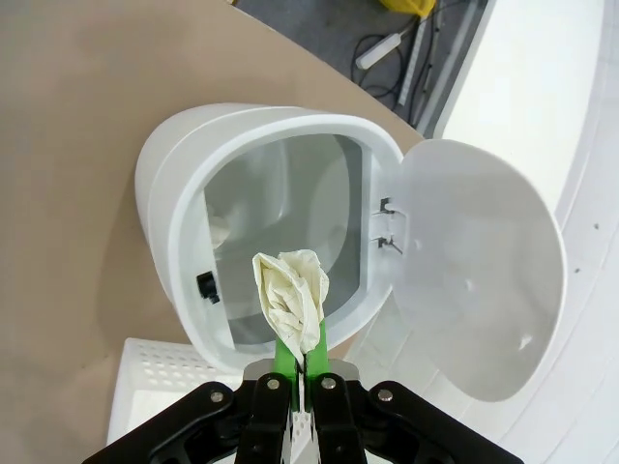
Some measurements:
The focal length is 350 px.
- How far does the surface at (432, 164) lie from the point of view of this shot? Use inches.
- Approximately 5.9 in.
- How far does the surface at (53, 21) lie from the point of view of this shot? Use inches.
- Approximately 6.1 in.
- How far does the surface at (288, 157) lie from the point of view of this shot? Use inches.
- Approximately 10.9 in.
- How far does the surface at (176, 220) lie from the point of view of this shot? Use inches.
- Approximately 4.9 in.
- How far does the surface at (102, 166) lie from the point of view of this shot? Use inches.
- Approximately 8.4 in.
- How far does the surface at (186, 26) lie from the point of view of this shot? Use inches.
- Approximately 8.2 in.
